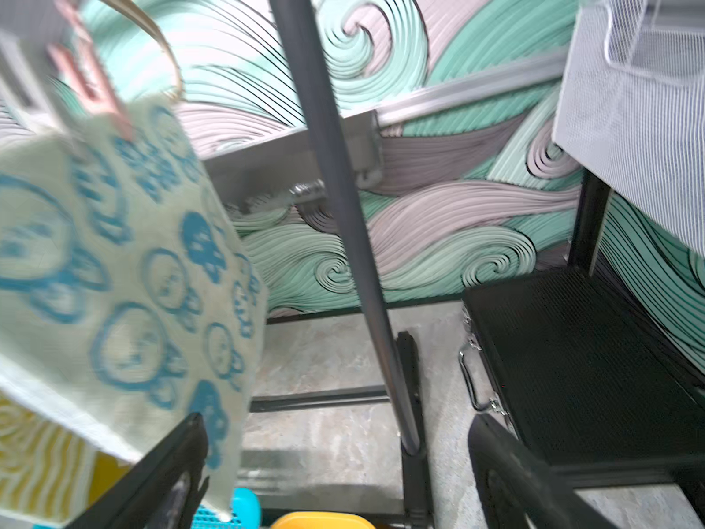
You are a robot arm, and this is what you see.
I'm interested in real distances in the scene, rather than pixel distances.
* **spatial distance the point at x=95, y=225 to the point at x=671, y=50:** 512 millimeters
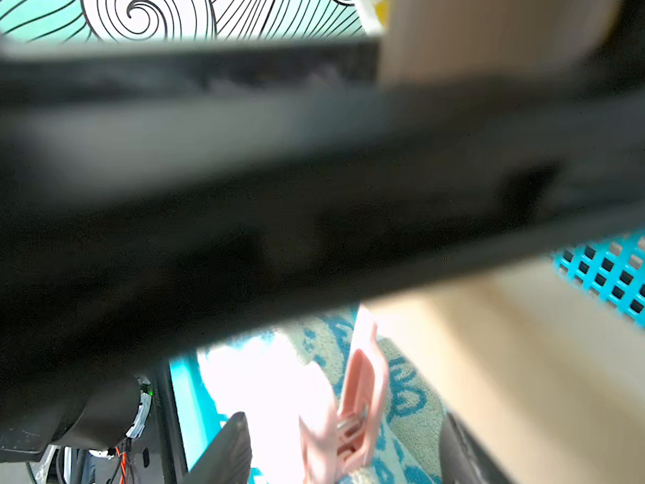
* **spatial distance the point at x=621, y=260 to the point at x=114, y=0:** 552 millimeters
